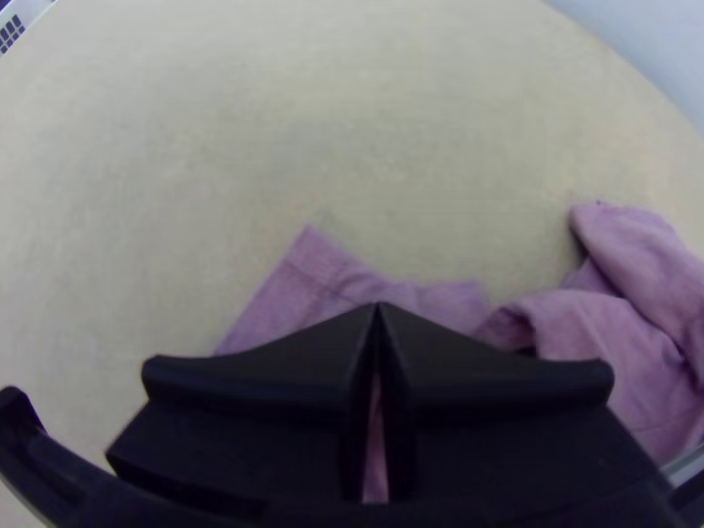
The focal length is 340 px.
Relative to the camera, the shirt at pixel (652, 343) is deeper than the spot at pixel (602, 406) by 2.0 inches.
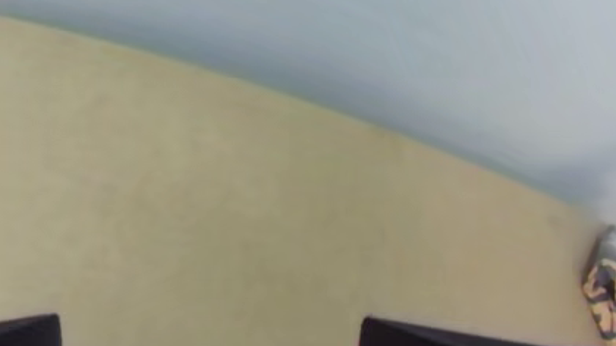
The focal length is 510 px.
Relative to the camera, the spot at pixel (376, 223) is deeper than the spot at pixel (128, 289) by 5.8 inches.
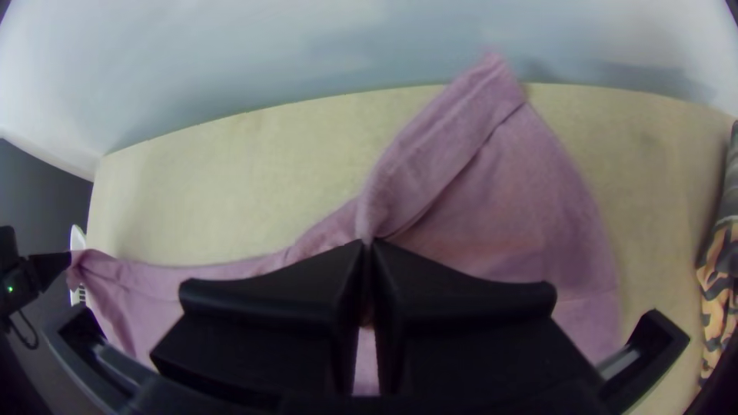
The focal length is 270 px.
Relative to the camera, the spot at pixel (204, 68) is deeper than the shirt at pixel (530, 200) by 2.9 inches.
